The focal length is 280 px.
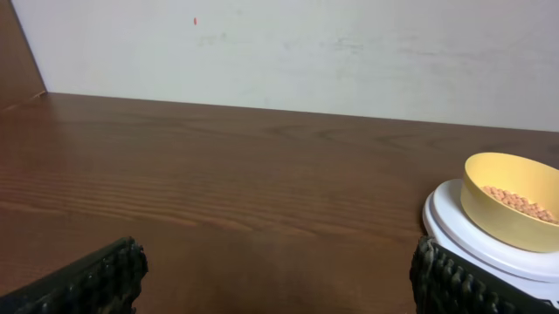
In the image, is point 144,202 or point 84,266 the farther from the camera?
point 144,202

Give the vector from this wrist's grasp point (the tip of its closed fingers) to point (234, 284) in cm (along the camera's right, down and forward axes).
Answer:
(-4.3, 8.4, 16.6)

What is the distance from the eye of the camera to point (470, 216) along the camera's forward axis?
29.3cm

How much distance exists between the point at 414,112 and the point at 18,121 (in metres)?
0.765

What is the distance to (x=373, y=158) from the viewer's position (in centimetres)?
46.0

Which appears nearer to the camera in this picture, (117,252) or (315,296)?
(117,252)

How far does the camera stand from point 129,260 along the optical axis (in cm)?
8.6

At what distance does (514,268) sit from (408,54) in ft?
1.364

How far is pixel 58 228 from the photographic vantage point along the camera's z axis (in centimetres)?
30.6

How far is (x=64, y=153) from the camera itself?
42.9cm

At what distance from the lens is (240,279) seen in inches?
10.47

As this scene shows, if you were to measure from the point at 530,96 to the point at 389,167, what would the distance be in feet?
1.313

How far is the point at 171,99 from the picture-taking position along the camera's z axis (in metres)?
0.621

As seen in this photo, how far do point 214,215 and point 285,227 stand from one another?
0.276 feet

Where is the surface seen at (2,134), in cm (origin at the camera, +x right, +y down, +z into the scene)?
(-46.2, -3.7, 46.3)

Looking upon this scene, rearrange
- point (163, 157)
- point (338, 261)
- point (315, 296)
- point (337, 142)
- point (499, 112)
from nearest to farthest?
1. point (315, 296)
2. point (338, 261)
3. point (163, 157)
4. point (337, 142)
5. point (499, 112)

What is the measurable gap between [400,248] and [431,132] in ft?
1.087

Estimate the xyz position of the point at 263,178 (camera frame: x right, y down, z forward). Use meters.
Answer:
(-0.027, 0.030, 0.401)

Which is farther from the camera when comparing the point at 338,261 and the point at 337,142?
the point at 337,142

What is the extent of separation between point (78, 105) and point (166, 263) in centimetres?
47.8

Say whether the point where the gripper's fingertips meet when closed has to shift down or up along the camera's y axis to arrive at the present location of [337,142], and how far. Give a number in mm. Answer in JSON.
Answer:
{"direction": "up", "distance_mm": 59}

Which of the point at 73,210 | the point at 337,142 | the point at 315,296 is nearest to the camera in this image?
the point at 315,296

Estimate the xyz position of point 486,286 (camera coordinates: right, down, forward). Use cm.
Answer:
(4.7, 3.0, 6.5)

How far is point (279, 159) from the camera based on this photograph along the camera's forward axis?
1.463 feet

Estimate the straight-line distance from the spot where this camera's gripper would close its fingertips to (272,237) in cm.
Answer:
22.3

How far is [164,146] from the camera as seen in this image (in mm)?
459

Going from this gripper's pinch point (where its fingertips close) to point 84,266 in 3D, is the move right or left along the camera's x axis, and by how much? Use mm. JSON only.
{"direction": "left", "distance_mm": 50}
